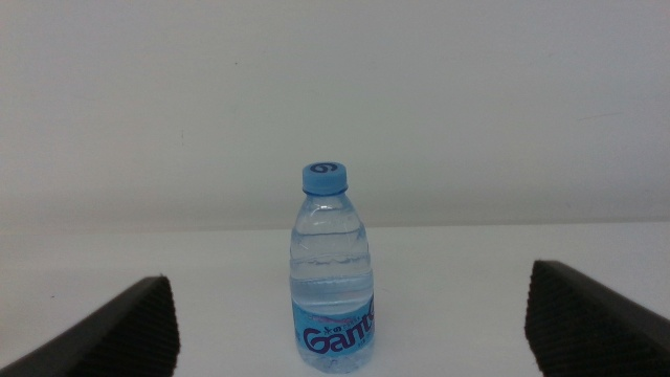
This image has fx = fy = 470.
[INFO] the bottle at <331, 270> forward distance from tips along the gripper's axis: 0.193 m
